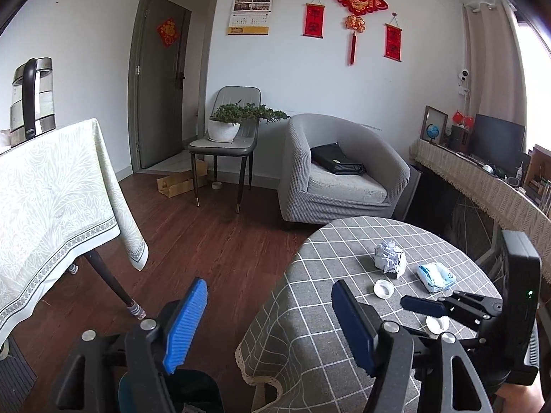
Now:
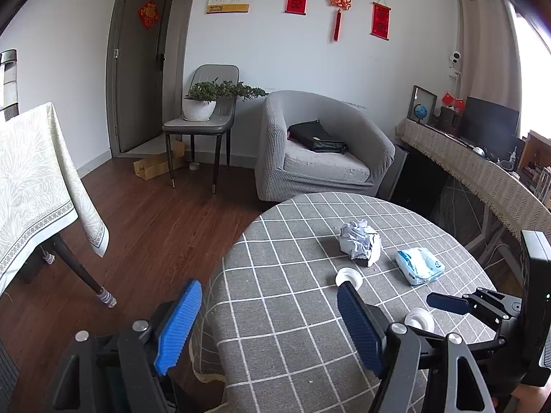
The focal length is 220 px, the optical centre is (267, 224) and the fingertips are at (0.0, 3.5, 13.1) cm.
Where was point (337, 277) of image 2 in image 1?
[374, 287]
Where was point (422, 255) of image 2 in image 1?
[437, 269]
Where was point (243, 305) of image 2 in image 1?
[309, 310]
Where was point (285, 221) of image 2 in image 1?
[329, 243]
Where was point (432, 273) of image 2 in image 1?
[446, 283]
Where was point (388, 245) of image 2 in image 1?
[411, 261]
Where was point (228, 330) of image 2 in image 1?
[301, 329]
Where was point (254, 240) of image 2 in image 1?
[308, 258]
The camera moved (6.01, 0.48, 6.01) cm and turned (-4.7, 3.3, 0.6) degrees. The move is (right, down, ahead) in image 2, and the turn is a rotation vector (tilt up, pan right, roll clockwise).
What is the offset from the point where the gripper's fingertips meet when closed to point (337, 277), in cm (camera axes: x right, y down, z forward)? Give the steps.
In image 1: (374, 287)
Lens distortion: too large to triangulate
Depth by eye ~ 23.6 cm
Right of the camera ~ 7.9 cm
Down from the camera ~ 5.9 cm
From the fingertips = (right, down, depth) - fingertips = (7.9, 5.9, 23.6) - (0.0, 3.5, 13.1) = (7.9, 2.4, 10.5) cm
Would closing now pinch that exact spot? no
